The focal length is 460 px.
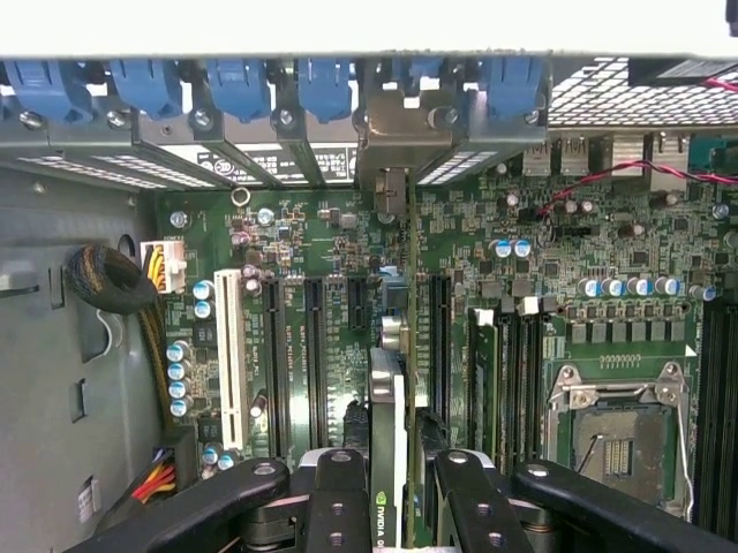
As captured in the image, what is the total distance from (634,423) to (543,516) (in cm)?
18.1

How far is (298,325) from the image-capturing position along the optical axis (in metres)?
0.225

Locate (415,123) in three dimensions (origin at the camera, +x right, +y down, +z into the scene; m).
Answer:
(0.012, -0.039, 0.111)

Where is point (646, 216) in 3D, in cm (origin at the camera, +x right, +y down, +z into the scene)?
(14.1, -3.3, 22.8)

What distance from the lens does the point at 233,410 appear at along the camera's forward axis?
216 millimetres

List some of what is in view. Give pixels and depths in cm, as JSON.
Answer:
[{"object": "empty processor socket", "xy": [610, 438], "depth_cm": 23.6}, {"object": "gpu", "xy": [391, 399], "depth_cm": 14.4}, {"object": "motherboard", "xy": [311, 230], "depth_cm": 22.2}]

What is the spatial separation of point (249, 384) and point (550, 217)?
0.560 ft

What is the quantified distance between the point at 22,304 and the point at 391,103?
0.127 m

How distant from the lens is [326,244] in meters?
0.223

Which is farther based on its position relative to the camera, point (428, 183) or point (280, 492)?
point (428, 183)

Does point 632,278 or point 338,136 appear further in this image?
point 632,278

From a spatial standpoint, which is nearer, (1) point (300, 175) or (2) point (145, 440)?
(1) point (300, 175)

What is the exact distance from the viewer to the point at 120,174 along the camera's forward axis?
15.7 centimetres

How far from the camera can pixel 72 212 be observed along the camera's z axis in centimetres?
16.3

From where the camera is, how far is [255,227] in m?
0.220

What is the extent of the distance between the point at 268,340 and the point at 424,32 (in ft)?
0.582

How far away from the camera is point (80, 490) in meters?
0.165

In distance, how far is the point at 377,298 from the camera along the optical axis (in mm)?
225
